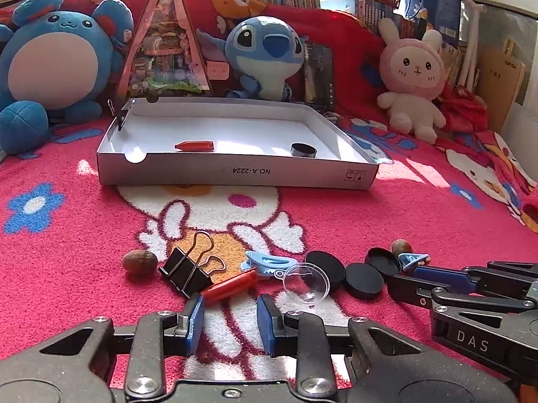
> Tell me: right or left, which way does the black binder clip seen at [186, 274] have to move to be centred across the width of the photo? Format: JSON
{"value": "right"}
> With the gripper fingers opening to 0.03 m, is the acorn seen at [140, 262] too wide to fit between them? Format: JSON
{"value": false}
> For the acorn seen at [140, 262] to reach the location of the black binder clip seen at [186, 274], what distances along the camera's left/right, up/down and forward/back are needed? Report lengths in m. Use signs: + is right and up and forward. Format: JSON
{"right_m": 0.031, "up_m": -0.007, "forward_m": -0.003}
